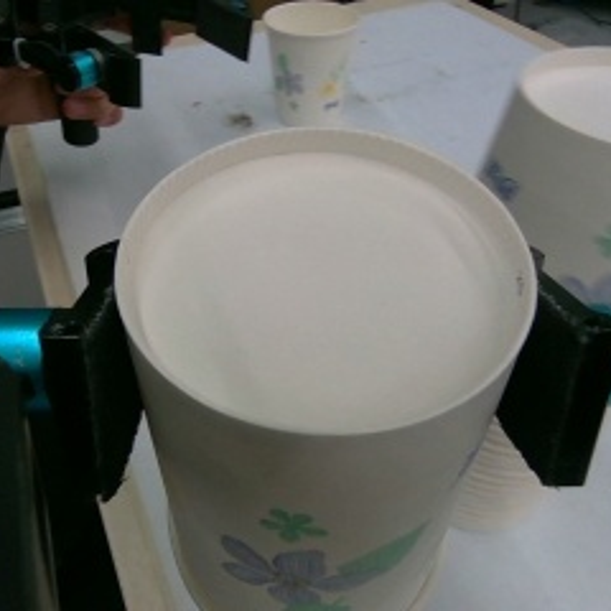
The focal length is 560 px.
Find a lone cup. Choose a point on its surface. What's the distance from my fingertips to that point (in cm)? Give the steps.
Where the fingertips would meet: at (308, 337), depth ≈ 11.2 cm
Lone cup: at (306, 57), depth ≈ 40.7 cm
Forward = object depth − fingertip depth = 40.7 − 11.2 = 29.5 cm
Right of the fingertips ≈ 2.2 cm
Down from the fingertips ≈ -18.9 cm
Straight-line distance = √(forward² + right² + down²) = √(29.5² + 2.2² + (-18.9)²) = 35.1 cm
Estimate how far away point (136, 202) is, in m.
0.393
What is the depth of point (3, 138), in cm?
38.5
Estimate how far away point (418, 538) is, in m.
0.094
